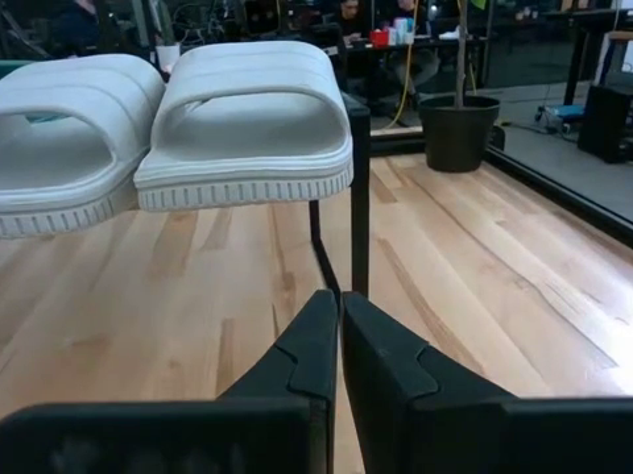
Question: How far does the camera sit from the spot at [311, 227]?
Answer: The z-distance from the camera to the spot at [311, 227] is 509 millimetres.

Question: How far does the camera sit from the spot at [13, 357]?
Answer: The z-distance from the camera to the spot at [13, 357] is 333 millimetres.

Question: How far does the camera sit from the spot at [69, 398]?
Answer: The z-distance from the camera to the spot at [69, 398] is 293 millimetres.

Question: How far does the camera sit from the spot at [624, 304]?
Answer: The z-distance from the camera to the spot at [624, 304] is 360 millimetres.

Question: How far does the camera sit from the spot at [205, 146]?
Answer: The z-distance from the camera to the spot at [205, 146] is 201 millimetres.

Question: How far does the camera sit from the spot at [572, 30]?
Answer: The z-distance from the camera to the spot at [572, 30] is 4359 millimetres.

